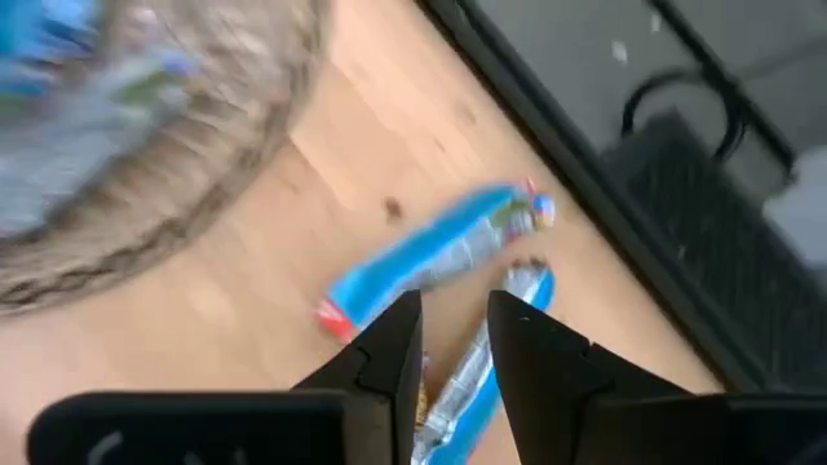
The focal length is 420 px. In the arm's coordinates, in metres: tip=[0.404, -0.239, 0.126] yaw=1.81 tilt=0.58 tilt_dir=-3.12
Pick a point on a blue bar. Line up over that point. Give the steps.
Blue bar: at (433, 264)
Going straight down, the gripper lands at: (405, 312)
Error right in the picture ≈ 0.011 m
Error up in the picture ≈ 0.024 m
Picture right, in the arm's axes = (cos(yaw), sin(yaw)) = (cos(1.81), sin(1.81)) = (-0.237, 0.972)
Picture up, in the arm's axes = (-sin(yaw), cos(yaw)) = (-0.972, -0.237)
Move = error right × picture right + error up × picture up = 0.011 × (-0.237, 0.972) + 0.024 × (-0.972, -0.237) = (-0.026, 0.005) m
New position = tip + move = (0.404, -0.239) + (-0.026, 0.005) = (0.378, -0.234) m
Length of the move = √((-0.026)² + 0.005²) = 0.026 m
Lined up already (within 0.02 m)? 0.026 ≥ 0.02, so no
